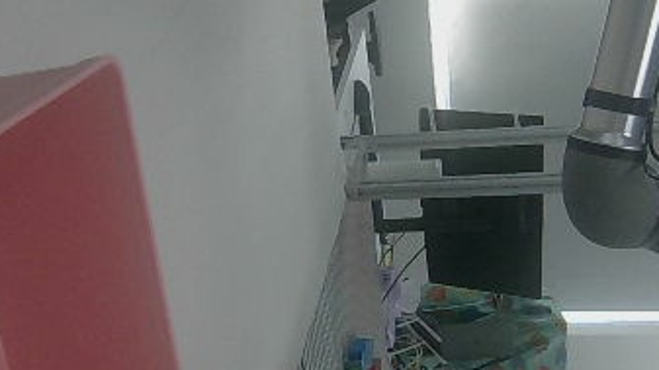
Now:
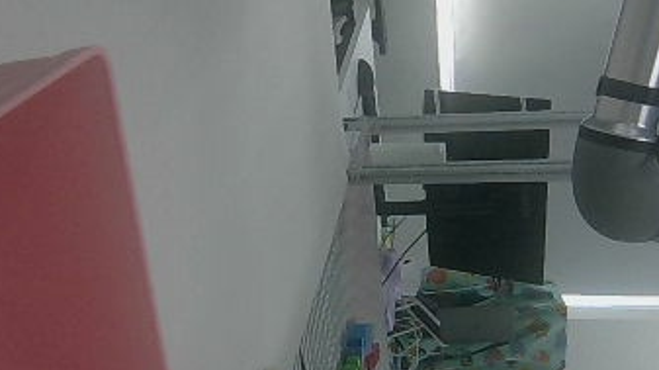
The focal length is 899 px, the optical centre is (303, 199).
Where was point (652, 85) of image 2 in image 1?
[636, 95]
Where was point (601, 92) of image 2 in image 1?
[588, 104]
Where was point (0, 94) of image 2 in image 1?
[27, 97]
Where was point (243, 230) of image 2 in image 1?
[245, 241]
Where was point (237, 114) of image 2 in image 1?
[237, 129]
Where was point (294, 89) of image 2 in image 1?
[292, 106]
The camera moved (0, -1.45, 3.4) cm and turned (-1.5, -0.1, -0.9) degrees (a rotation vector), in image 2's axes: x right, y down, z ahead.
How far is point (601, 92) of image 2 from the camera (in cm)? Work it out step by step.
Match in image 1: (588, 104)
Lens distortion: small
With the camera's turn undone = (588, 104) rotated by (1.5, 0.1, 0.9) degrees = (592, 85)
Shift in x = 592 − 601 = -9 px, too small to triangulate
Estimated depth ≈ 105.5 cm
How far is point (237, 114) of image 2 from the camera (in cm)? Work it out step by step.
Match in image 1: (237, 129)
Lens distortion: small
With the camera's turn undone = (237, 129) rotated by (1.5, 0.1, 0.9) degrees = (240, 104)
Shift in y = 104 − 114 = -10 px
Pixels from centre = 104 − 199 = -95 px
Depth = (focal length × move down − pixels from centre × move ahead) / shift = (899 × (-1.45) − (-95) × 3.4) / (-10) = (-1303.55 − (-323)) / (-10) = -980.55 / (-10) = 98.1 cm
